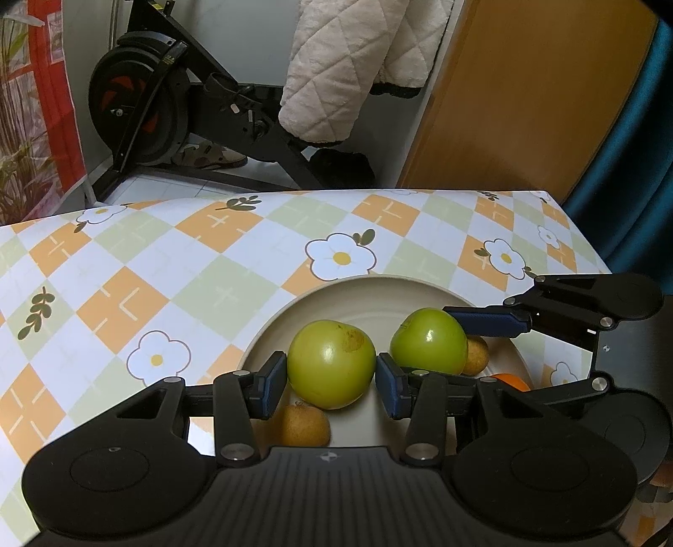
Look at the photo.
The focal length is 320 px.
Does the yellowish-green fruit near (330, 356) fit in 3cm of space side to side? No.
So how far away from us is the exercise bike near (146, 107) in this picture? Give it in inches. I'd estimate 29.5in.
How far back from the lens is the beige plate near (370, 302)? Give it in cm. The beige plate near (370, 302) sits about 20.8cm away.
